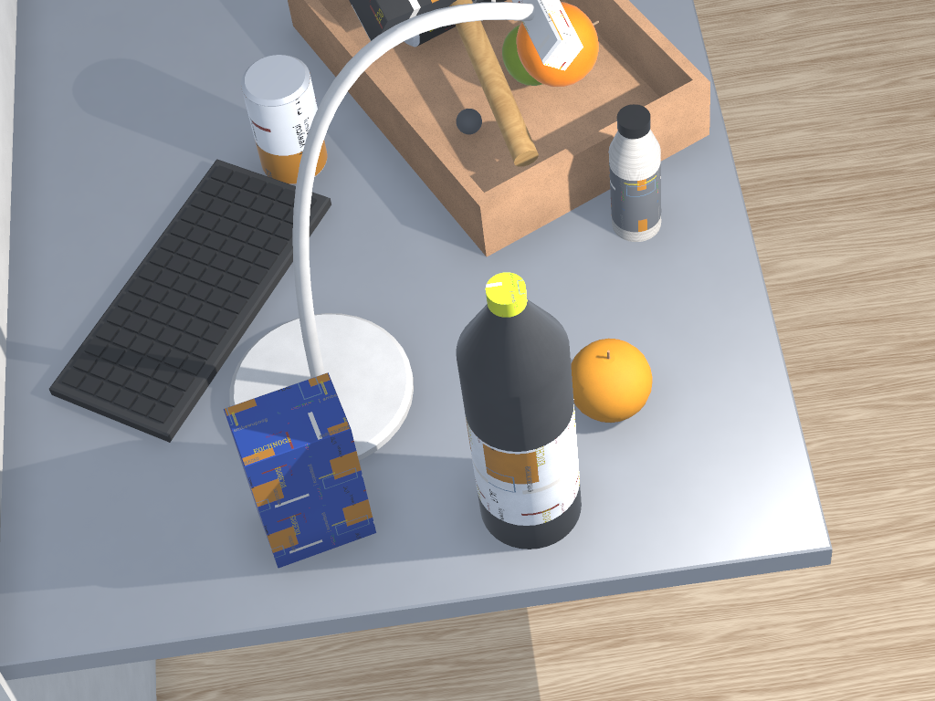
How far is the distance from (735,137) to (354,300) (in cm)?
109.3

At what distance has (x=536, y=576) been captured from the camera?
1.679m

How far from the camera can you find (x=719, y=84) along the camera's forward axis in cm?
287.2

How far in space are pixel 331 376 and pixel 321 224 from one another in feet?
0.637

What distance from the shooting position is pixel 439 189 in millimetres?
1908

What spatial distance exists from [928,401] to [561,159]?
87.9cm

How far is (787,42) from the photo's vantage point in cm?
290.9

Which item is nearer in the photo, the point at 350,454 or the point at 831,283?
the point at 350,454

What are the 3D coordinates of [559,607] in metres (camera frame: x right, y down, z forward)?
(0.111, 0.311, 2.402)

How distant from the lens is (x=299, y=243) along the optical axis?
1.623 meters

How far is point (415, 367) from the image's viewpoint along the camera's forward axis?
5.957 feet

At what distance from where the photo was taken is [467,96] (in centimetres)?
200.1

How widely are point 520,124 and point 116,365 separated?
17.39 inches

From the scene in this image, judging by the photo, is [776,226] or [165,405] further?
[776,226]

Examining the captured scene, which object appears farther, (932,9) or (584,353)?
(932,9)

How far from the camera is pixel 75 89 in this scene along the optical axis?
205.7 cm

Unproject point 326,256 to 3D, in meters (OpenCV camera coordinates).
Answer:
(-0.135, -0.090, 1.900)

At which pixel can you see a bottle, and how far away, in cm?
(520, 417), 153.0 cm
